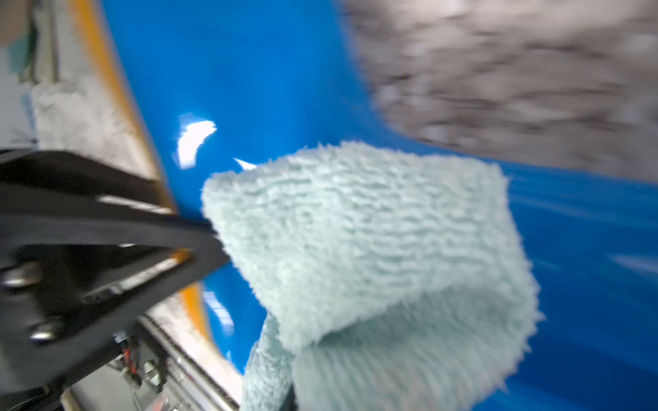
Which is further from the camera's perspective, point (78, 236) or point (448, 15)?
point (448, 15)

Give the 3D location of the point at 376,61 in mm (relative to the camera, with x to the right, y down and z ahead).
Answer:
(23, -64, 111)

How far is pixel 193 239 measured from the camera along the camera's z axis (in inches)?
3.59

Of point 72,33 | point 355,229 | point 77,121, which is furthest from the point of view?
point 77,121

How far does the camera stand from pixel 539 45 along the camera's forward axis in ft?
0.280

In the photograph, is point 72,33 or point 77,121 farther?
point 77,121

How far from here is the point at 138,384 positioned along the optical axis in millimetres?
301

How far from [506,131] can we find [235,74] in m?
0.111

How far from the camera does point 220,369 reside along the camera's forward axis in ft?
0.780

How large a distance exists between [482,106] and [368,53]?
0.056 m

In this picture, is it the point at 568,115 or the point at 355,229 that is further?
the point at 568,115

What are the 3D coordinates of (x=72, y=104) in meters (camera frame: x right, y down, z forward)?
(-0.305, -0.111, 0.274)

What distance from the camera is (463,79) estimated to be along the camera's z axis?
0.320 ft

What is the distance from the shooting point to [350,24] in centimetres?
11.2

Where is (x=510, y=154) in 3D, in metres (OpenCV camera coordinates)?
(0.075, -0.019, 0.096)

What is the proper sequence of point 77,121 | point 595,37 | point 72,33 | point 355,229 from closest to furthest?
point 355,229 → point 595,37 → point 72,33 → point 77,121

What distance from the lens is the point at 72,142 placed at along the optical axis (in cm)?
29.7

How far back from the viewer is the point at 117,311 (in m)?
0.083

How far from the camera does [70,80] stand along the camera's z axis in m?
0.265

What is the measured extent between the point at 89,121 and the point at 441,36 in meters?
0.364

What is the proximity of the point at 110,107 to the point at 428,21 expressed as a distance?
301 mm

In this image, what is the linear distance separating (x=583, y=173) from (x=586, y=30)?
0.152ft

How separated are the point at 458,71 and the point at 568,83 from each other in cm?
3.7
